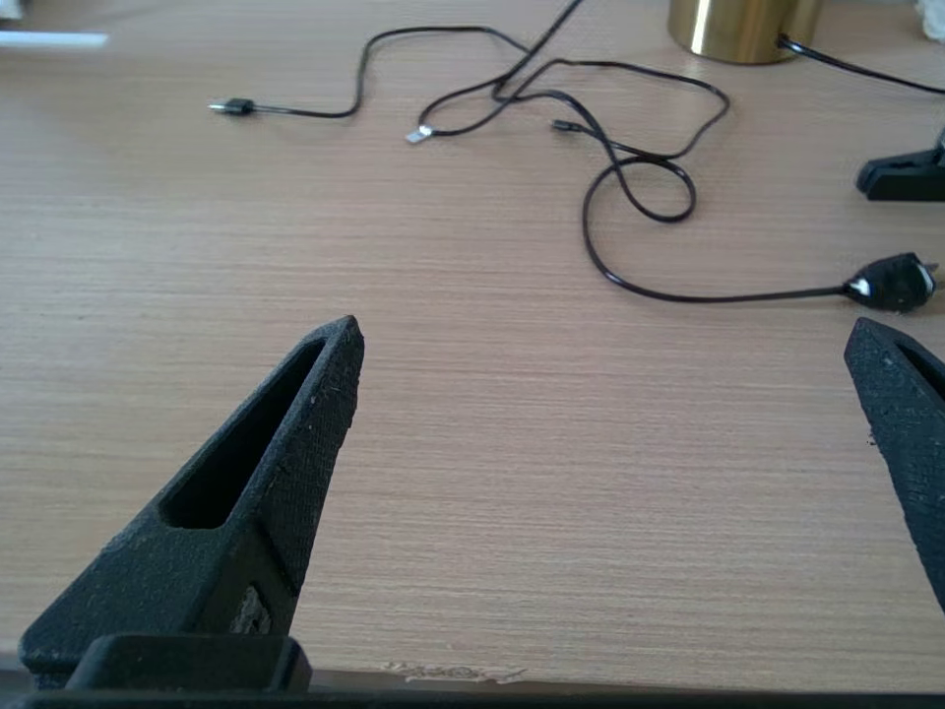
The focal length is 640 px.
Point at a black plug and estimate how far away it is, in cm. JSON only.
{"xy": [892, 287], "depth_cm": 33.6}
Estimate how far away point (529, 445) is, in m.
0.30
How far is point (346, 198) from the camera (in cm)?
39.9
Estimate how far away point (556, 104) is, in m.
0.46
